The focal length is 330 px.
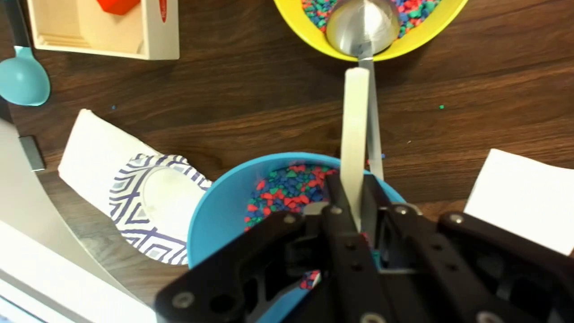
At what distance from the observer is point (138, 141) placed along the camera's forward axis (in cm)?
42.7

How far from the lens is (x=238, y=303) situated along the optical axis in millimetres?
85

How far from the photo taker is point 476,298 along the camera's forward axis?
0.07m

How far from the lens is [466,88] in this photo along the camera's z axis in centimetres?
34.0

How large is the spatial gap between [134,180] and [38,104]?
0.17m

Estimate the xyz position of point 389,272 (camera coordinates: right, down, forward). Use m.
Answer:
(0.029, 0.032, 0.097)

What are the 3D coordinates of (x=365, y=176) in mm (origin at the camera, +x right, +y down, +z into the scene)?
(38, 7, 164)

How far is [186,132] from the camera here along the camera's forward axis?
0.41m

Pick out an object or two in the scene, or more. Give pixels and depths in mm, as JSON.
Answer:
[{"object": "white spoon", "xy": [355, 125], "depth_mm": 159}]

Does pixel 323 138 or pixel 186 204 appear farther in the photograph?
pixel 186 204

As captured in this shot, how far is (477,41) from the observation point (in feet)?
1.07

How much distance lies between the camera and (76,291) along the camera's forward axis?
2.561ft

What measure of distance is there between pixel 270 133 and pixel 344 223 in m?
0.28

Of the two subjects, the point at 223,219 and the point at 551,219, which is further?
the point at 551,219

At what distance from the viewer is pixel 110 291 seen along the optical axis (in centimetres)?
76.1

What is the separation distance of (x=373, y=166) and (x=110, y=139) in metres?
0.33

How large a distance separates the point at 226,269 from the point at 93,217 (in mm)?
477

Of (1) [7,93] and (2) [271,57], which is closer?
(2) [271,57]
